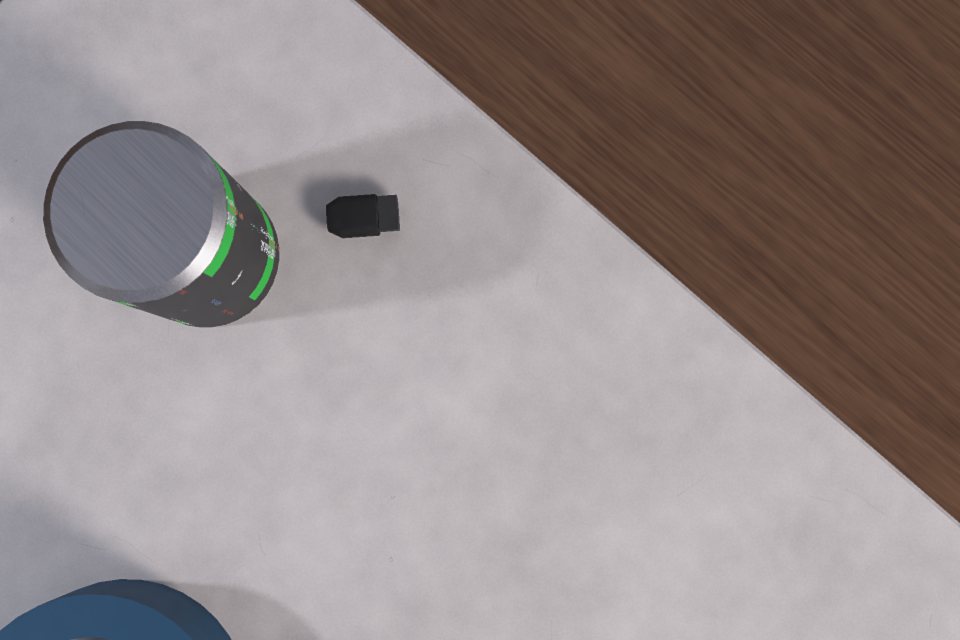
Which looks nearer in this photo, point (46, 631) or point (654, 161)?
point (46, 631)

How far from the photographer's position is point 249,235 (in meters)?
0.474

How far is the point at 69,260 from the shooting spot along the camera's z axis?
427mm

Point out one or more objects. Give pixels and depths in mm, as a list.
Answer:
- can [159, 226]: 428 mm

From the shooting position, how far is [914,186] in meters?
1.300

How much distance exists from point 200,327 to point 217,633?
0.441 feet

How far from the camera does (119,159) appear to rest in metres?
0.430

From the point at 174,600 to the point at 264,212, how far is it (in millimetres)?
173

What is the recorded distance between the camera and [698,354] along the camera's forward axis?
546mm

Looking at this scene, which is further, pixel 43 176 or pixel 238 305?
pixel 43 176

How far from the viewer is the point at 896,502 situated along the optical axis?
540 millimetres

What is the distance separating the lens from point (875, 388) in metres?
1.282

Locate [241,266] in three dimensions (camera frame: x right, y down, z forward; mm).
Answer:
(-94, -21, 475)

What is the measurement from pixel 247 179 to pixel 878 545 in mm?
329

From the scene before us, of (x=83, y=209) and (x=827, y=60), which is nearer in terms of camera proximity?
(x=83, y=209)

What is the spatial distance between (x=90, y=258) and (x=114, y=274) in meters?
0.010

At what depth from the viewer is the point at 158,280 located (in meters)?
0.426

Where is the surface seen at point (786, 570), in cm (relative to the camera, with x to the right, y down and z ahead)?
(13.7, 11.2, 53.8)
